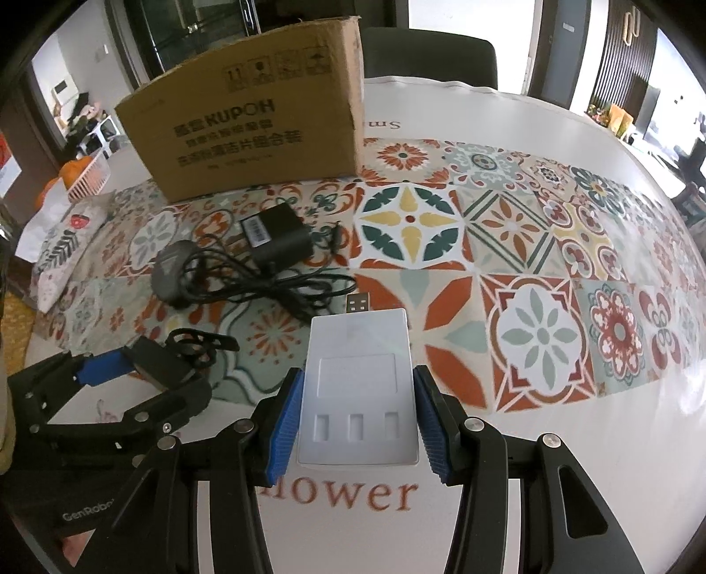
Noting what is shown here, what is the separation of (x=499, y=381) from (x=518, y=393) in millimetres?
16

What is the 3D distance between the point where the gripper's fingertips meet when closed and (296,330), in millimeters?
61

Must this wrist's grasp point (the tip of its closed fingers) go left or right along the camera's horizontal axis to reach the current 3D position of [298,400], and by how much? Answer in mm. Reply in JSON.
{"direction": "left", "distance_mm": 24}

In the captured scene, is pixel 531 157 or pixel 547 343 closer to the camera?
pixel 547 343

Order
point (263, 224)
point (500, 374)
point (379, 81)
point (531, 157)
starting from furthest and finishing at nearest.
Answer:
point (379, 81) → point (531, 157) → point (263, 224) → point (500, 374)

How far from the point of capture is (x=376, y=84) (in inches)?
15.25

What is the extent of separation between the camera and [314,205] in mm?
224

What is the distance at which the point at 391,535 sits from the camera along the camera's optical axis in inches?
4.31

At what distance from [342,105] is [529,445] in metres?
0.23

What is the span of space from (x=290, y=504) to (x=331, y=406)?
8.1 cm

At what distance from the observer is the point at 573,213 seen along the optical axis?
0.20 metres

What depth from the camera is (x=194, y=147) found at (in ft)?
0.62

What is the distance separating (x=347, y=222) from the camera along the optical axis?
0.21 m

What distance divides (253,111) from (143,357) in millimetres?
198

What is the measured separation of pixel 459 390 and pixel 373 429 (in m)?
0.07

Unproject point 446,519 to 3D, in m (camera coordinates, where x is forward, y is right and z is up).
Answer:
(0.111, 0.050, -0.120)

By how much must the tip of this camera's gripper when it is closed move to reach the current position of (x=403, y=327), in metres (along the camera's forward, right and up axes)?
(-0.009, 0.020, 0.026)

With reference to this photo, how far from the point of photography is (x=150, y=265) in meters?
0.22

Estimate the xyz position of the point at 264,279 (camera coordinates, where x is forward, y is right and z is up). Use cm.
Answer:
(16.0, -5.6, 1.5)

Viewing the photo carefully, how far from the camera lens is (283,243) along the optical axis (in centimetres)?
16.8

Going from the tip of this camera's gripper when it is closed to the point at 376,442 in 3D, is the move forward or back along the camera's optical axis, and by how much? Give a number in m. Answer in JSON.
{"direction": "back", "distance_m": 0.036}

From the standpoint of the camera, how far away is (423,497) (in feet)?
0.39

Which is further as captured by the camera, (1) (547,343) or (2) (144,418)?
(1) (547,343)

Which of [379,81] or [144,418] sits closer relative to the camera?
[144,418]

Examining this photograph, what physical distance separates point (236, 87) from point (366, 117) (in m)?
0.21

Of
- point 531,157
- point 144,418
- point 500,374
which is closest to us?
point 144,418

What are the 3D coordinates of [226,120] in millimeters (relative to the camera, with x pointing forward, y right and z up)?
(171, -110, 154)
